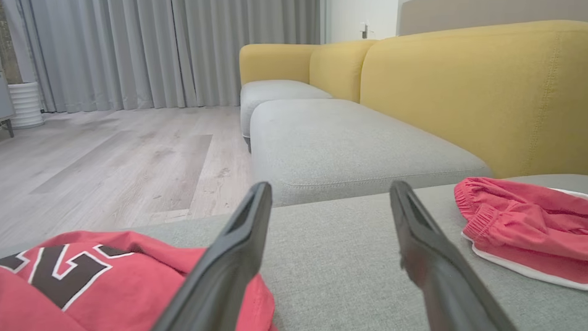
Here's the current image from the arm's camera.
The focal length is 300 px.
<question>The yellow backrest at x=489, y=91 vs the surface at x=209, y=45, which is nearer the lens?
(A) the yellow backrest at x=489, y=91 (B) the surface at x=209, y=45</question>
<answer>(A)</answer>
<question>Need to know how much deeper the surface at x=219, y=13 is than the surface at x=57, y=218.
(A) 112 centimetres (B) 208 centimetres</question>
<answer>(B)</answer>
<question>Tell me the distance from the viewpoint to the surface at x=194, y=244.
(A) 36 centimetres (B) 71 centimetres</question>
<answer>(A)</answer>
<question>Which of the two, the surface at x=522, y=60 or the surface at x=68, y=133, is further from the camera?
(A) the surface at x=68, y=133 (B) the surface at x=522, y=60</question>
<answer>(A)</answer>
